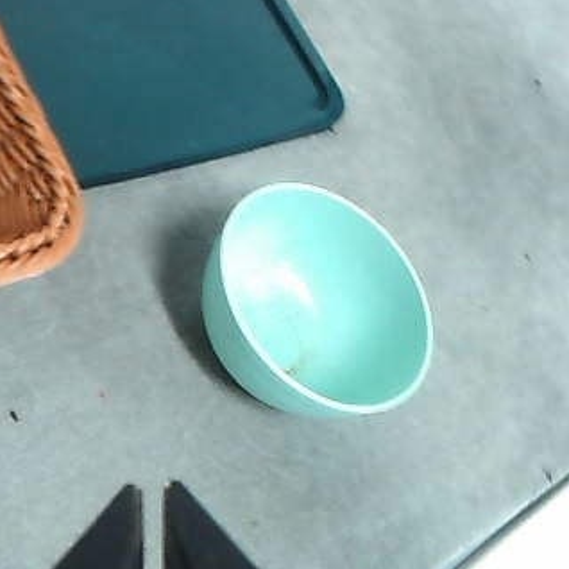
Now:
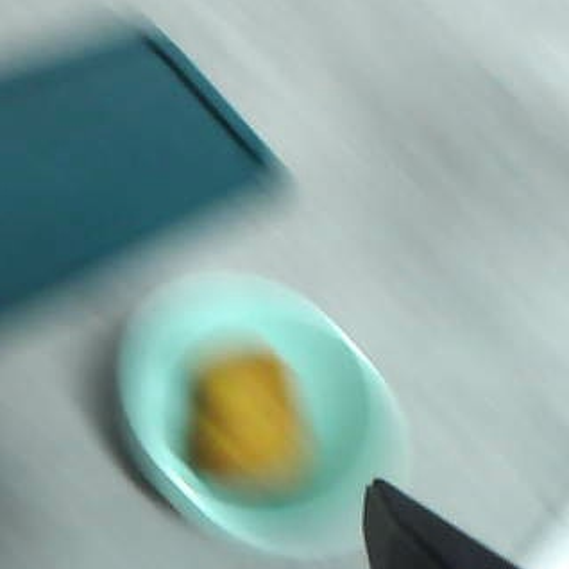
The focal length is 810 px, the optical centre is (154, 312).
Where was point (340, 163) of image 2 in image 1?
[391, 107]
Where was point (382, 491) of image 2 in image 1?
on the gripper
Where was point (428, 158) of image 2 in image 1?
[466, 123]
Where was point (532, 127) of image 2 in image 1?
[557, 121]
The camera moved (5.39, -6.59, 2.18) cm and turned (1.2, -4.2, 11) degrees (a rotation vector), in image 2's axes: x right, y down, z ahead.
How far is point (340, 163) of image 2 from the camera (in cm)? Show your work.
Match in image 1: (391, 107)
Lens distortion: small
Corrected for the turn = (391, 107) rotated by (-1.2, 4.2, -11) degrees = (412, 73)
Parallax in y = 73 − 163 = -90 px
Pixels from centre = 73 − 312 = -239 px
Depth = (focal length × move down − pixels from centre × move ahead) / parallax = (810 × (-6.59) − (-239) × 2.18) / (-90) = (-5337.9 − (-521.02)) / (-90) = -4816.88 / (-90) = 53.5 cm
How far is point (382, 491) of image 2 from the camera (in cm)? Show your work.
Match in image 1: it moves with the camera, so can't triangulate
Estimated depth ≈ 11.7 cm
